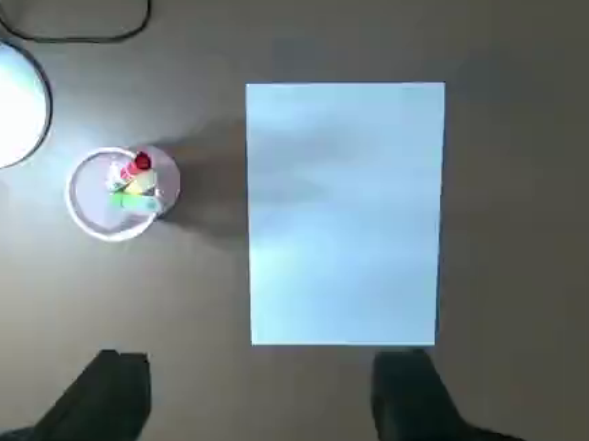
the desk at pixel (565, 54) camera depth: 54.4 cm.
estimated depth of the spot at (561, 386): 62.2 cm.
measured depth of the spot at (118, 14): 54.7 cm.
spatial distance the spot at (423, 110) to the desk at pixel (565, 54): 16.1 cm.
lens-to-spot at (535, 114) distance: 55.8 cm.
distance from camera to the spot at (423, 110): 55.9 cm.
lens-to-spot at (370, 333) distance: 61.3 cm.
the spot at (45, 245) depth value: 60.0 cm.
